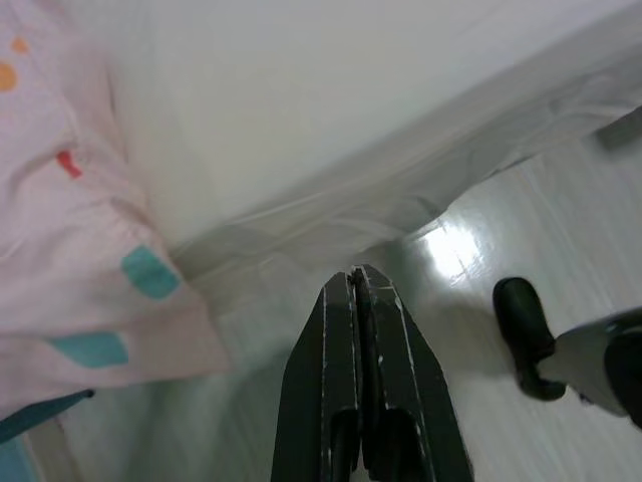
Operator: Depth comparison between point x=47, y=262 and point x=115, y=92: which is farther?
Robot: Point x=115, y=92.
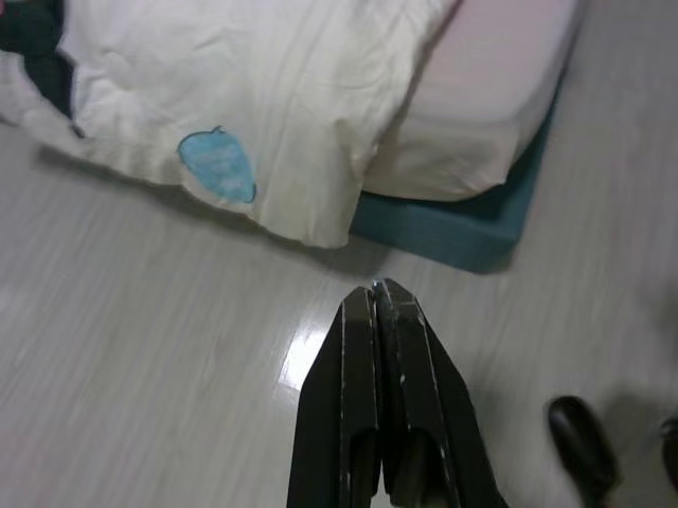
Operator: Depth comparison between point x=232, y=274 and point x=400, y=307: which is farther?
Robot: Point x=232, y=274.
